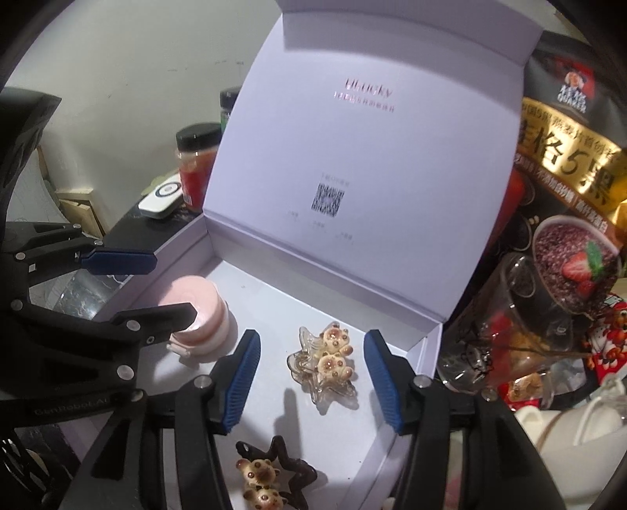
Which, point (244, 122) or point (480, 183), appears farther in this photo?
point (244, 122)

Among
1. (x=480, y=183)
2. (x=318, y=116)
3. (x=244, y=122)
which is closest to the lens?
(x=480, y=183)

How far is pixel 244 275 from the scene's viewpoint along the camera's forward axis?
0.23m

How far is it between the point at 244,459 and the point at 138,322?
94mm

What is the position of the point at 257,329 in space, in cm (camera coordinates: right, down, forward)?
(-4.5, 4.9, 19.6)

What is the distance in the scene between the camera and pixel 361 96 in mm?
133

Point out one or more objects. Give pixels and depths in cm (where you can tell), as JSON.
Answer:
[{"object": "round pink compact", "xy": [200, 308]}, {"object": "open white box", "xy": [431, 341], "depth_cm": 15.2}, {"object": "glass cup", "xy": [521, 325]}, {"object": "oat bag", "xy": [568, 165]}]

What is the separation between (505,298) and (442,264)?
4.9 centimetres

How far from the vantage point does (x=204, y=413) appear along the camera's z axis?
6.1 centimetres

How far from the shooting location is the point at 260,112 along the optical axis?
6.30 inches

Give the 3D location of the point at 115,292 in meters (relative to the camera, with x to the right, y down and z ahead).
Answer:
(-0.151, 0.016, 0.139)

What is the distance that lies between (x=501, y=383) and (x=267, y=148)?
274mm

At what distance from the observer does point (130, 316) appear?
0.09 meters

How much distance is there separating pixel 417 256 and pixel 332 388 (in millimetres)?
103

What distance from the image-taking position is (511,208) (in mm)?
140

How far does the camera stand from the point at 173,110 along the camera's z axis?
0.31 m

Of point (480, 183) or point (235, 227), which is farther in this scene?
point (235, 227)

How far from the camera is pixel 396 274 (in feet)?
0.51
